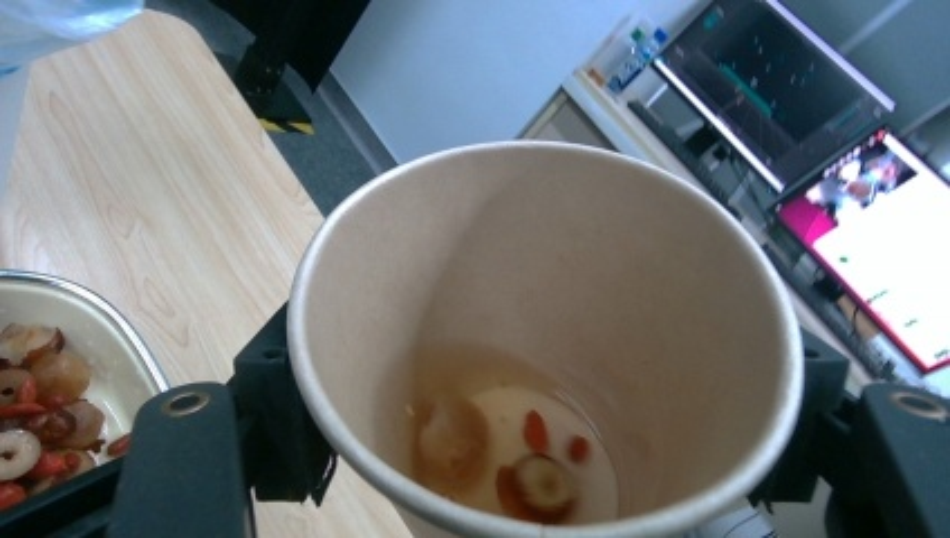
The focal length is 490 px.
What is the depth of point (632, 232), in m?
0.097
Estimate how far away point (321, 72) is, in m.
1.581
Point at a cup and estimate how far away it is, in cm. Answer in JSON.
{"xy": [529, 279], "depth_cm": 12.0}
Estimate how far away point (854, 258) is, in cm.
141.9
